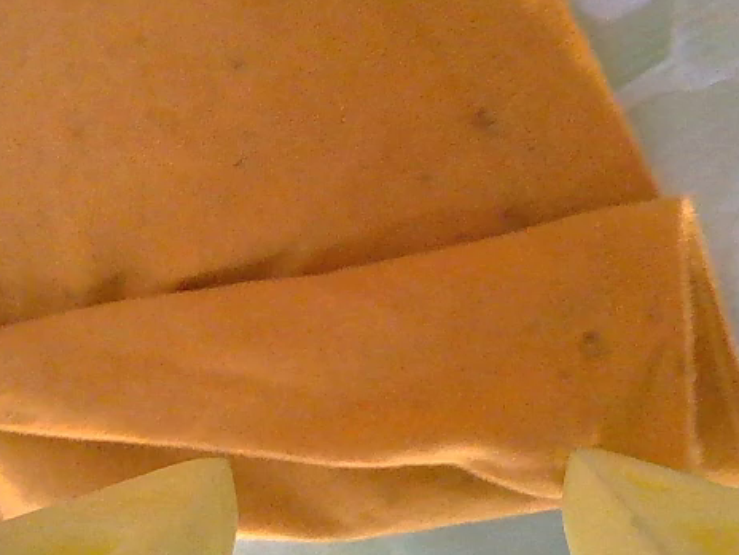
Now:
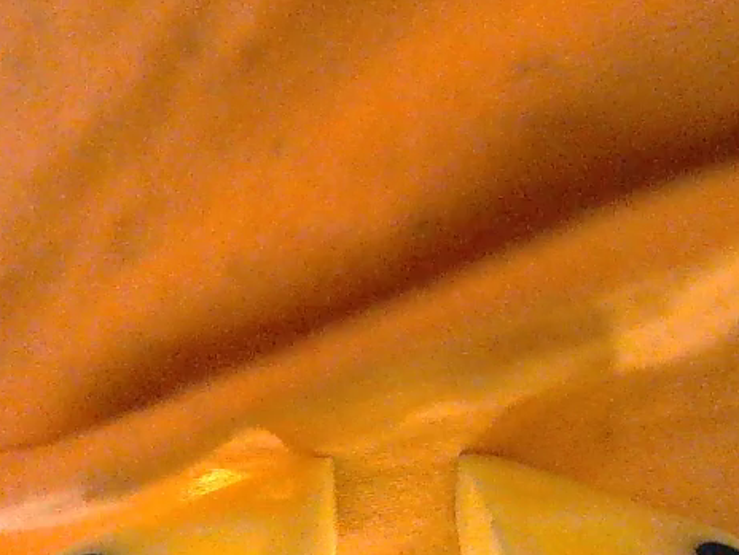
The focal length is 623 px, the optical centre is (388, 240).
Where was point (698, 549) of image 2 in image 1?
on the gripper
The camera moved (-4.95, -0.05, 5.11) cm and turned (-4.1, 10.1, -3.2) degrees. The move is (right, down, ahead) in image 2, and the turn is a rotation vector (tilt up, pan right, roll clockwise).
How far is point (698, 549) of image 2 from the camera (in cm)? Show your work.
Match in image 1: it moves with the camera, so can't triangulate
Depth by eye: about 6.2 cm
